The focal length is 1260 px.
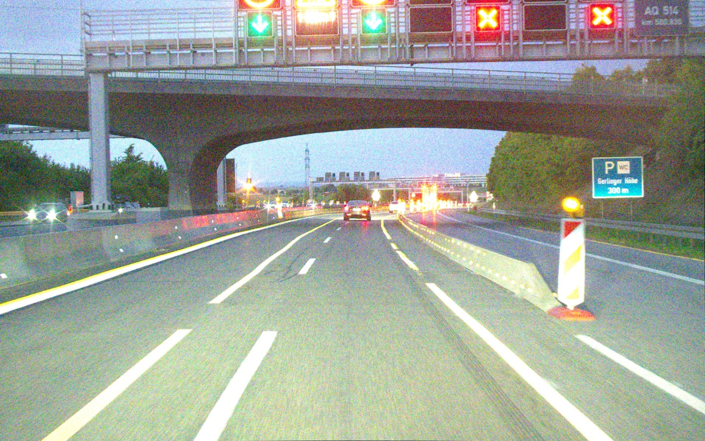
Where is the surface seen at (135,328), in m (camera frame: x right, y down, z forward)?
(-2.54, 1.32, 14.89)

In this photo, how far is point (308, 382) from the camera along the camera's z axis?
10686 mm

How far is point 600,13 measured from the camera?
130ft

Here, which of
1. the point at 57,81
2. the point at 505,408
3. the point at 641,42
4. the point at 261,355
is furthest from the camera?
the point at 57,81

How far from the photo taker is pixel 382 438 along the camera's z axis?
8133mm

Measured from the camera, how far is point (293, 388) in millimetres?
10277

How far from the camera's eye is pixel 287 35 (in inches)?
1565

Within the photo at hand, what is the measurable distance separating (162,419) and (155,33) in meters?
33.4

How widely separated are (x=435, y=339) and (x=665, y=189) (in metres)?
57.8

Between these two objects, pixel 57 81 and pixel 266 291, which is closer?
pixel 266 291

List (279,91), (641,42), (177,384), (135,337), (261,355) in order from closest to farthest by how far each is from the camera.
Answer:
1. (177,384)
2. (261,355)
3. (135,337)
4. (641,42)
5. (279,91)

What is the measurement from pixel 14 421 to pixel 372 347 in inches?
209

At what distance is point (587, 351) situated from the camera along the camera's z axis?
42.6ft

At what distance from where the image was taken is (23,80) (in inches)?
2400

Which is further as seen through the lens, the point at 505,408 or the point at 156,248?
the point at 156,248

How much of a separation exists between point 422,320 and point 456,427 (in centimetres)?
753

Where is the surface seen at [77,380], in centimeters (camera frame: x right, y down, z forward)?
(-234, 139, 1077)

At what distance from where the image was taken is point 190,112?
219 ft

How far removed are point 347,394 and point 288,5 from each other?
30489mm

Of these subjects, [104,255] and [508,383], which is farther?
[104,255]

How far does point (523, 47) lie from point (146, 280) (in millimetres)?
19993

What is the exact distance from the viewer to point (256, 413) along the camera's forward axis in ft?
29.9

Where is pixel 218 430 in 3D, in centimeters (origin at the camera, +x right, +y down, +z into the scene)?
(-89, 143, 848)
